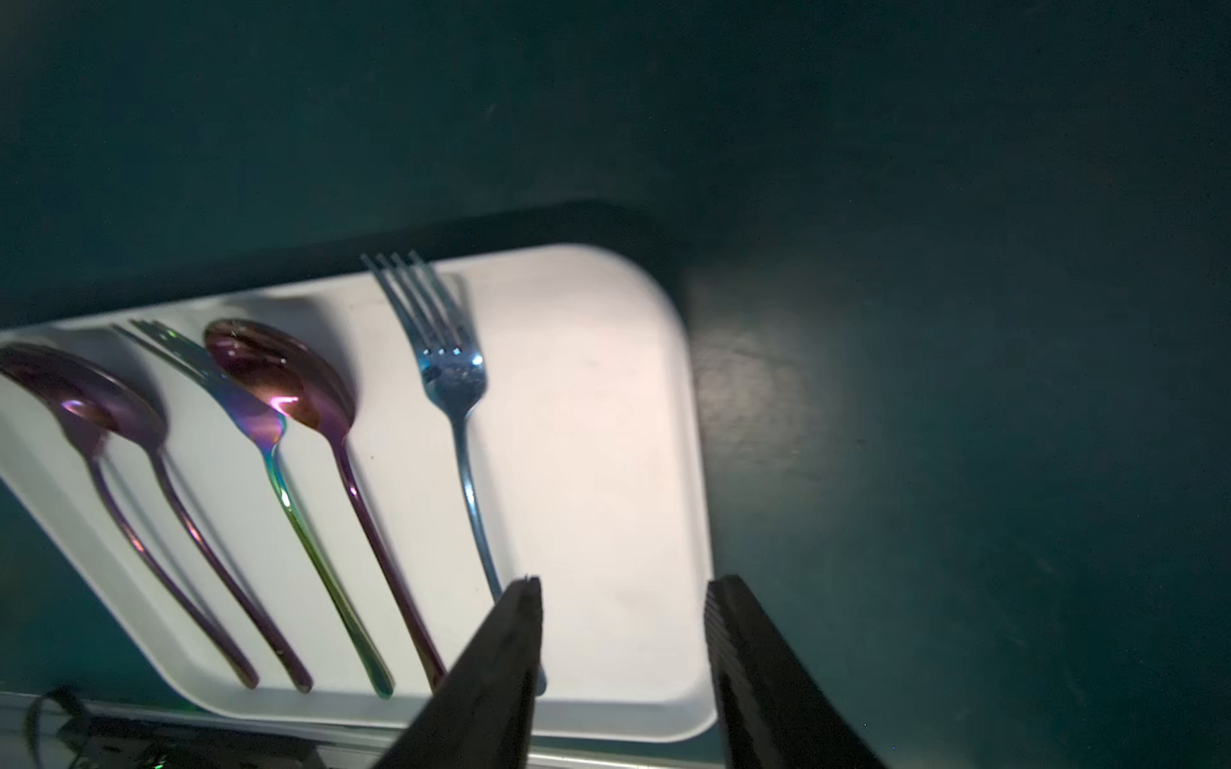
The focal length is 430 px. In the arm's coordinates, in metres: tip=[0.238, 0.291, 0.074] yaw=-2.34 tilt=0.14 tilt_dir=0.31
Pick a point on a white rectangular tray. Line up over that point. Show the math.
White rectangular tray: pixel (583, 423)
Going straight down, the gripper lands at: (651, 453)
Offset right in the picture: about -0.025 m
Offset up in the picture: about 0.010 m
Picture right, in the arm's axes = (cos(yaw), sin(yaw)) = (cos(-2.34), sin(-2.34)) = (-0.696, -0.718)
Picture up, in the arm's axes = (-sin(yaw), cos(yaw)) = (0.718, -0.696)
Move = offset right * picture right + offset up * picture up = -0.025 * (-0.696, -0.718) + 0.010 * (0.718, -0.696) = (0.025, 0.011) m
New position = tip + move = (0.238, 0.291) + (0.025, 0.011) = (0.263, 0.302) m
Distance to move = sqrt(0.025^2 + 0.011^2) = 0.027 m
Lined up before the move (within 0.02 m)? 0.027 >= 0.02, so no
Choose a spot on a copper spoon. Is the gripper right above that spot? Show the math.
Copper spoon: pixel (263, 356)
Going straight down, the gripper lands at: (651, 453)
Offset right in the picture: about -0.125 m
Offset up in the picture: about 0.034 m
Picture right, in the arm's axes = (cos(yaw), sin(yaw)) = (cos(-2.34), sin(-2.34)) = (-0.696, -0.718)
Picture up, in the arm's axes = (-sin(yaw), cos(yaw)) = (0.718, -0.696)
Move = offset right * picture right + offset up * picture up = -0.125 * (-0.696, -0.718) + 0.034 * (0.718, -0.696) = (0.111, 0.066) m
New position = tip + move = (0.238, 0.291) + (0.111, 0.066) = (0.349, 0.357) m
Distance to move = sqrt(0.111^2 + 0.066^2) = 0.129 m
Lined up (within 0.02 m)? 0.129 >= 0.02, so no
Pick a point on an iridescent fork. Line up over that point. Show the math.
Iridescent fork: pixel (186, 356)
Going straight down, the gripper lands at: (651, 453)
Offset right in the picture: about -0.172 m
Offset up in the picture: about 0.027 m
Picture right, in the arm's axes = (cos(yaw), sin(yaw)) = (cos(-2.34), sin(-2.34)) = (-0.696, -0.718)
Picture up, in the arm's axes = (-sin(yaw), cos(yaw)) = (0.718, -0.696)
Move = offset right * picture right + offset up * picture up = -0.172 * (-0.696, -0.718) + 0.027 * (0.718, -0.696) = (0.139, 0.105) m
New position = tip + move = (0.238, 0.291) + (0.139, 0.105) = (0.377, 0.396) m
Distance to move = sqrt(0.139^2 + 0.105^2) = 0.174 m
Lined up before the move (within 0.02 m)? 0.174 >= 0.02, so no
